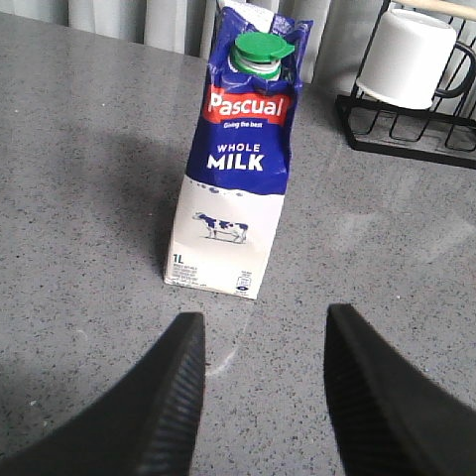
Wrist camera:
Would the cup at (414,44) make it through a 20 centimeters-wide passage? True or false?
true
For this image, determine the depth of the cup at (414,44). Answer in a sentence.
Seen from the camera, the cup at (414,44) lies at a depth of 53.4 centimeters.
